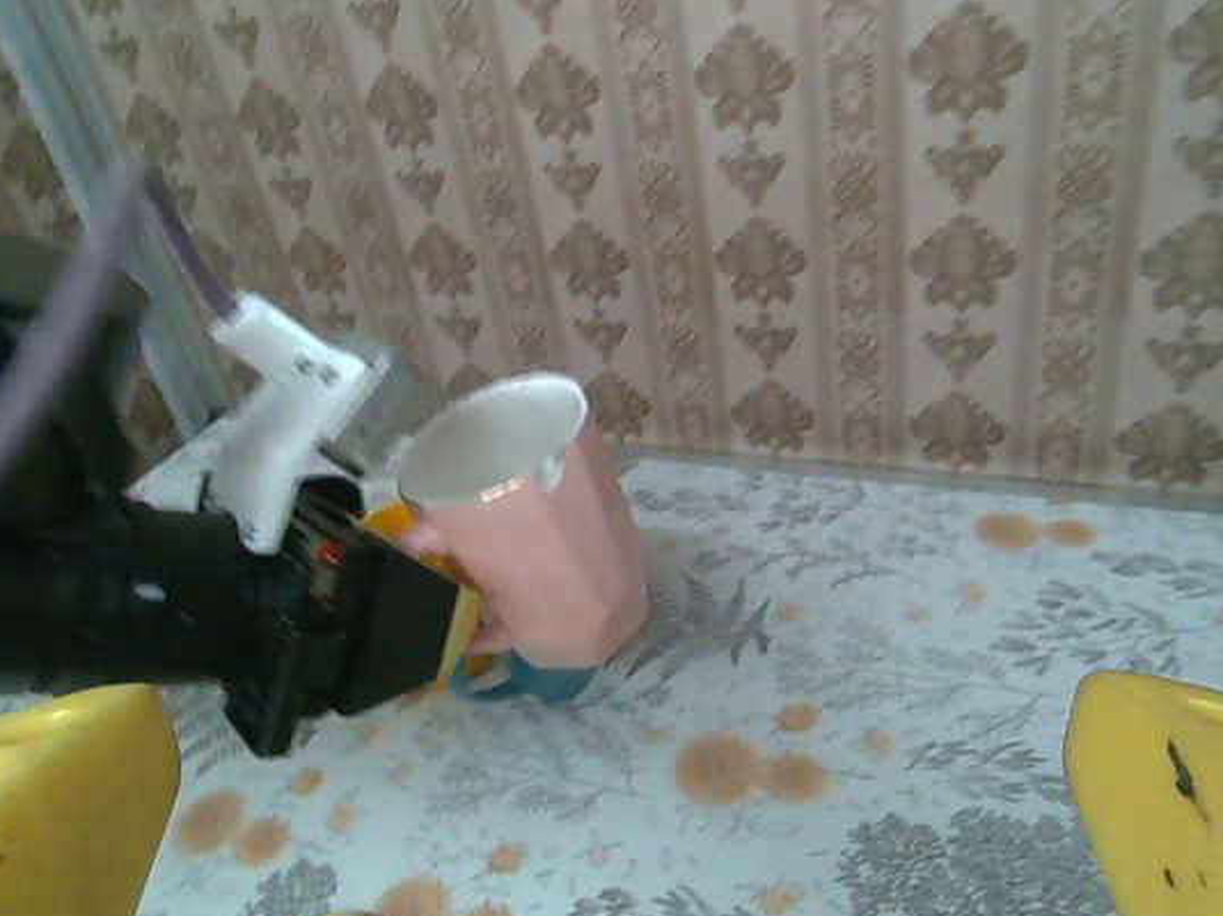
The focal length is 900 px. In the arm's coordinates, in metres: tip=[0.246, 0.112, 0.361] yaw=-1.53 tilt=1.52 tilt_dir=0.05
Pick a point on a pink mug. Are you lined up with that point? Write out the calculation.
Pink mug: at (527, 523)
Where the gripper would land if lowered vertically: below the image
Gap right in the image ≈ -0.053 m
Gap up in the image ≈ 0.207 m
Image right, in the arm's axes = (cos(yaw), sin(yaw)) = (cos(-1.53), sin(-1.53)) = (0.041, -0.999)
Image up, in the arm's axes = (-sin(yaw), cos(yaw)) = (0.999, 0.041)
Move = gap right * image right + gap up * image up = -0.053 * (0.041, -0.999) + 0.207 * (0.999, 0.041) = (0.205, 0.061) m
New position = tip + move = (0.246, 0.112) + (0.205, 0.061) = (0.451, 0.173) m
Length of the move = sqrt(0.205^2 + 0.061^2) = 0.214 m
Lined up (within 0.02 m)? 0.214 >= 0.02, so no
